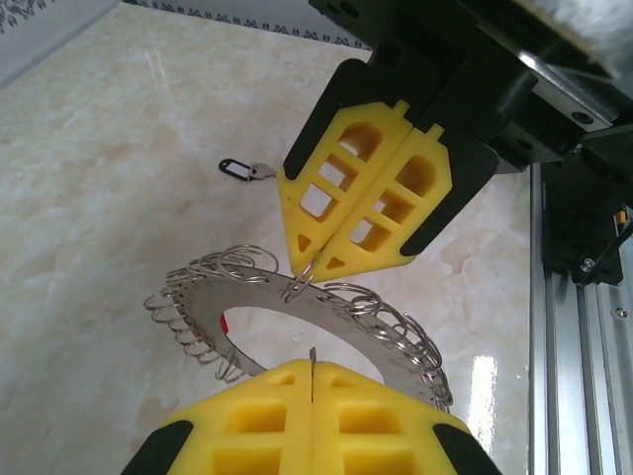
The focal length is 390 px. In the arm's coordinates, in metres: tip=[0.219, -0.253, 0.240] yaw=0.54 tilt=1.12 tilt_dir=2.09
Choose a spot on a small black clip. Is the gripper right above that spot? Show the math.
Small black clip: at (231, 167)
Spot straight below the gripper: below the image
Error right in the image ≈ -0.088 m
Error up in the image ≈ 0.315 m
Image right, in the arm's axes = (cos(yaw), sin(yaw)) = (cos(0.54), sin(0.54)) = (0.858, 0.514)
Image up, in the arm's axes = (-sin(yaw), cos(yaw)) = (-0.514, 0.858)
Move = error right × image right + error up × image up = -0.088 × (0.858, 0.514) + 0.315 × (-0.514, 0.858) = (-0.237, 0.225) m
Goal = tip + move = (0.219, -0.253) + (-0.237, 0.225) = (-0.018, -0.028) m
Distance to move = √((-0.237)² + 0.225²) = 0.327 m
Lined up (within 0.02 m)? 0.327 ≥ 0.02, so no
